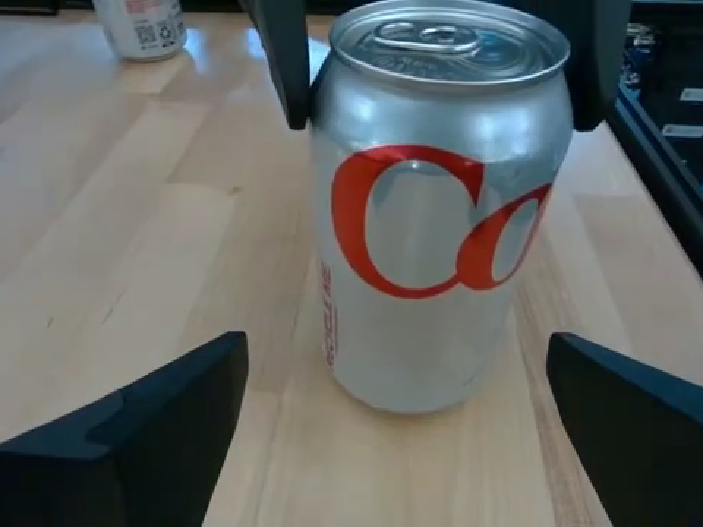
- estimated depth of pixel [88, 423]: 6.4 cm
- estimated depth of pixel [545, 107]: 10.0 cm
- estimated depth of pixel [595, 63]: 11.4 cm
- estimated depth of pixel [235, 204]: 26.1 cm
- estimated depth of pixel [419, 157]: 9.8 cm
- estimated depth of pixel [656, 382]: 7.8 cm
